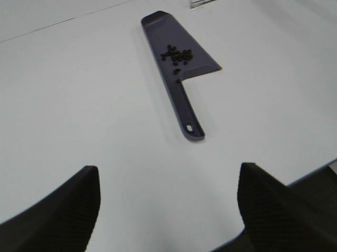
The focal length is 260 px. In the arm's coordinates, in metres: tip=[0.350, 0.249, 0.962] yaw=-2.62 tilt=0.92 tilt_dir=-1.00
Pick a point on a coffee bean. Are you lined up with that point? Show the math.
Coffee bean: at (178, 55)
Where the gripper would land if lowered straight down: (174, 241)
Gap right in the picture ≈ 0.011 m
Gap up in the picture ≈ 0.330 m
Picture right, in the arm's axes = (cos(yaw), sin(yaw)) = (cos(-2.62), sin(-2.62)) = (-0.867, -0.498)
Picture up, in the arm's axes = (-sin(yaw), cos(yaw)) = (0.498, -0.867)
Move = gap right · picture right + gap up · picture up = 0.011 · (-0.867, -0.498) + 0.330 · (0.498, -0.867) = (0.155, -0.292) m
Target = tip + move = (0.350, 0.249) + (0.155, -0.292) = (0.505, -0.043) m
Distance to move = √(0.155² + (-0.292)²) = 0.331 m
Lined up (within 0.02 m)? 0.331 ≥ 0.02, so no
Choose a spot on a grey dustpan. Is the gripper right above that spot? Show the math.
Grey dustpan: at (181, 71)
Where the gripper would land if lowered straight down: (174, 241)
Gap right in the picture ≈ 0.017 m
Gap up in the picture ≈ 0.292 m
Picture right, in the arm's axes = (cos(yaw), sin(yaw)) = (cos(-2.62), sin(-2.62)) = (-0.867, -0.498)
Picture up, in the arm's axes = (-sin(yaw), cos(yaw)) = (0.498, -0.867)
Move = gap right · picture right + gap up · picture up = 0.017 · (-0.867, -0.498) + 0.292 · (0.498, -0.867) = (0.131, -0.262) m
Target = tip + move = (0.350, 0.249) + (0.131, -0.262) = (0.481, -0.013) m
Distance to move = √(0.131² + (-0.262)²) = 0.293 m
Lined up (within 0.02 m)? 0.293 ≥ 0.02, so no
